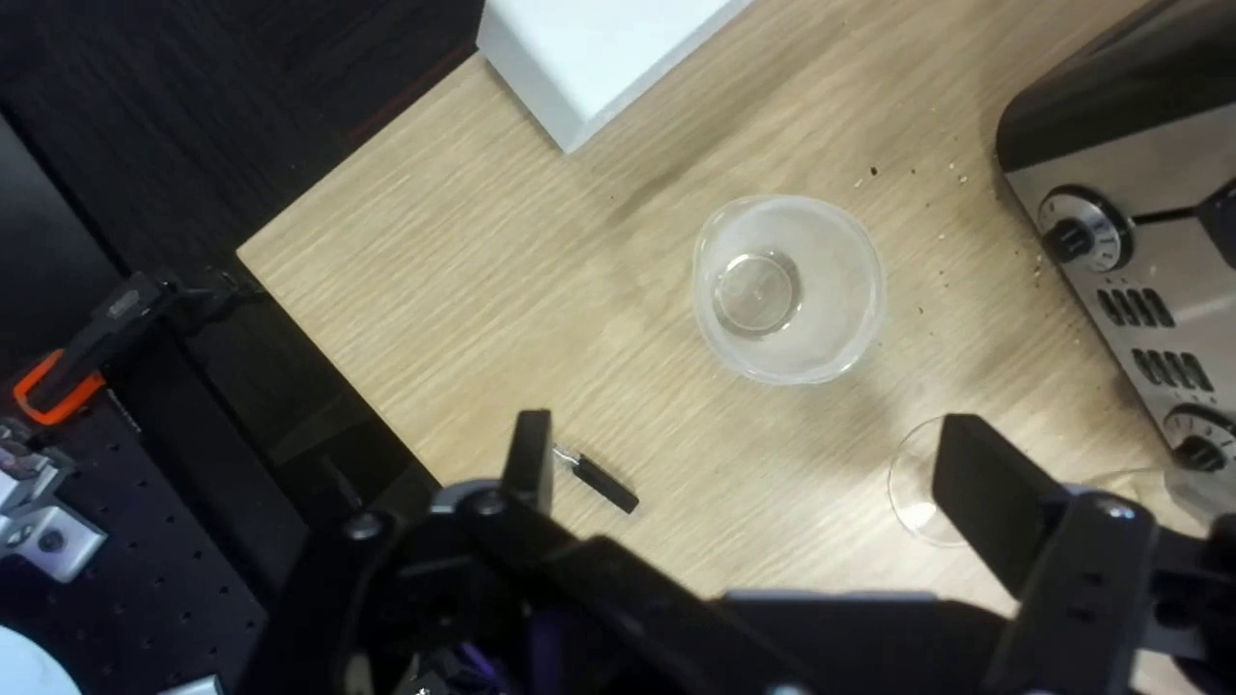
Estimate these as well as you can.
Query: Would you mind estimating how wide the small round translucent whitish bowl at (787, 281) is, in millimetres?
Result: Looks like 95 millimetres.
